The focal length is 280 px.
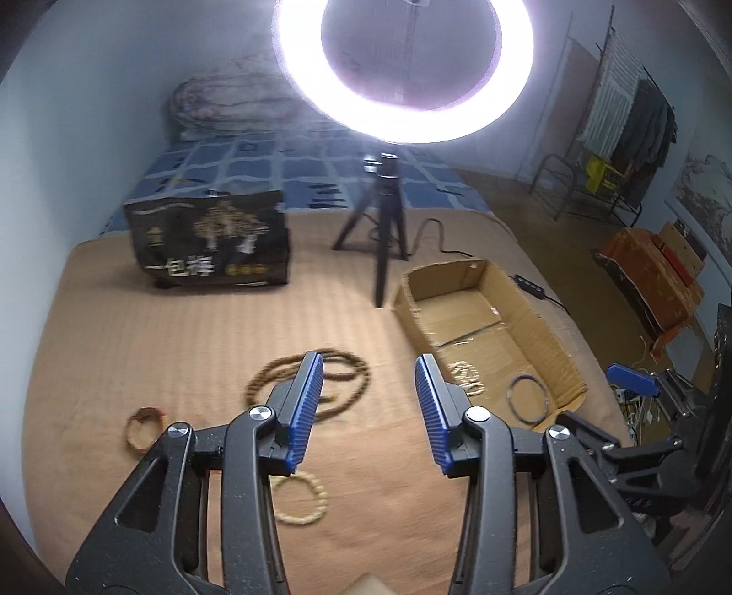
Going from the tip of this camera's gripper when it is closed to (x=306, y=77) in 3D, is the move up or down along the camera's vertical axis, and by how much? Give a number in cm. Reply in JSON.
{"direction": "up", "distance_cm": 24.0}

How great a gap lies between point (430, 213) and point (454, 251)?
5.00 inches

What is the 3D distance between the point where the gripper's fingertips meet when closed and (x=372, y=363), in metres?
0.213

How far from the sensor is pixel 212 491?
0.648ft

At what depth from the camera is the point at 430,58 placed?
0.214 m

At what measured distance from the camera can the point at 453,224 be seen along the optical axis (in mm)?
587

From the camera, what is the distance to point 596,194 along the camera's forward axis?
153.0 centimetres

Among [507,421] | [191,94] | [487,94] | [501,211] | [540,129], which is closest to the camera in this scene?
[487,94]

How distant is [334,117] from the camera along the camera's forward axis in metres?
0.251

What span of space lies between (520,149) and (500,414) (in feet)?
7.028

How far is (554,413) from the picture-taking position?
11.46 inches

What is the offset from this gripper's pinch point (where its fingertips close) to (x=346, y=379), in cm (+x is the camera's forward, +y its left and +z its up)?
(18.5, 2.4, -7.1)

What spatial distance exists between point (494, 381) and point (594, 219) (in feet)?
8.049

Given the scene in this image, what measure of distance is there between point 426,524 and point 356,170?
0.777 meters

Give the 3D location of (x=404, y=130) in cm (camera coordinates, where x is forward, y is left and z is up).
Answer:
(27.1, -4.1, 17.2)

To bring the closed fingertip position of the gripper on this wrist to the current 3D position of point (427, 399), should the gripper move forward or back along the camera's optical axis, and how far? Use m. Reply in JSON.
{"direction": "back", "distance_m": 0.035}

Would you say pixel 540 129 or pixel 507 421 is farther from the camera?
pixel 540 129

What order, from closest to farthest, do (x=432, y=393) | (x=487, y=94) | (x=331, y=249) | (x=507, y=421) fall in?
(x=432, y=393) → (x=487, y=94) → (x=507, y=421) → (x=331, y=249)

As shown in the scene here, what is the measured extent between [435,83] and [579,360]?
478 mm

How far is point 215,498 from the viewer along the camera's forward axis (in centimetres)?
19.3

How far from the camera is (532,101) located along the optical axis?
141.9cm

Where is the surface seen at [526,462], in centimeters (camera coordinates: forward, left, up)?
(6.2, -4.8, -5.2)

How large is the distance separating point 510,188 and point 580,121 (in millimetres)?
766

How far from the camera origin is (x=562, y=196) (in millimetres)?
1894

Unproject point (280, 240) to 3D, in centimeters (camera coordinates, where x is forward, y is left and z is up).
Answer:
(34.4, 11.0, 6.1)

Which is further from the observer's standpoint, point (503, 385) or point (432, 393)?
point (503, 385)
